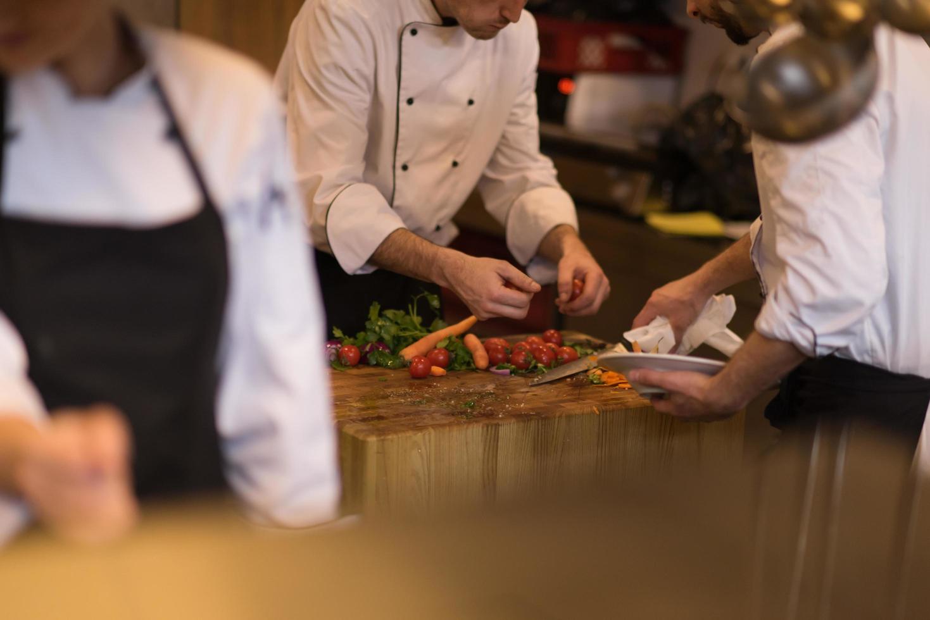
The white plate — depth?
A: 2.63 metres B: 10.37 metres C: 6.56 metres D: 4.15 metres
A
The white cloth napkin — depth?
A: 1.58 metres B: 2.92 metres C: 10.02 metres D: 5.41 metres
B
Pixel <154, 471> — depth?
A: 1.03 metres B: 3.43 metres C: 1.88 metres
C
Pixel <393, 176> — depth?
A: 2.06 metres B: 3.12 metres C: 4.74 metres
B
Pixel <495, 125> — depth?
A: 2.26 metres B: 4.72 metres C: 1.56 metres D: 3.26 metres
D
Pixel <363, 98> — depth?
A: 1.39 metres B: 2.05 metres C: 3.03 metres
C
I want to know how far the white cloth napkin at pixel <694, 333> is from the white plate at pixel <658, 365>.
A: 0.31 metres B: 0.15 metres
A
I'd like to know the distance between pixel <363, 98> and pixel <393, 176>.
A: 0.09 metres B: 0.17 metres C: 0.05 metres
B
